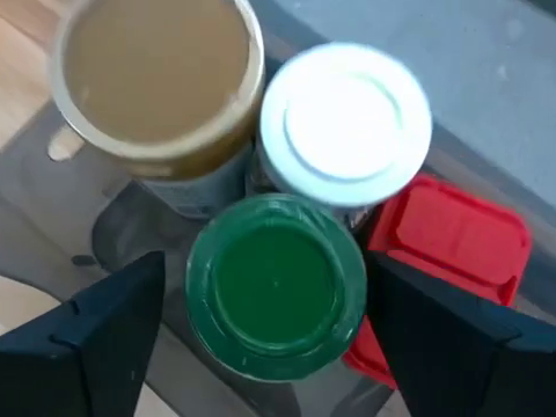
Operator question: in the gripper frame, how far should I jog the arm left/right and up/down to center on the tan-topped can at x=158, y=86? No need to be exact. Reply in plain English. The alignment correction needed for the tan-topped can at x=158, y=86 in the gripper's own frame is 0.03 m to the left and 0.05 m up.
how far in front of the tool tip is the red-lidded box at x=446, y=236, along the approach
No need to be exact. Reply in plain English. Roughly 0.01 m ahead of the tips.
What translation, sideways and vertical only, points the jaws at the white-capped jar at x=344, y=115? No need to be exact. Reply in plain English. That's 0.02 m to the right and 0.04 m up.
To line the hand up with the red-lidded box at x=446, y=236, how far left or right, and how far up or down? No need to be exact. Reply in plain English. Roughly 0.06 m to the right and 0.01 m up.
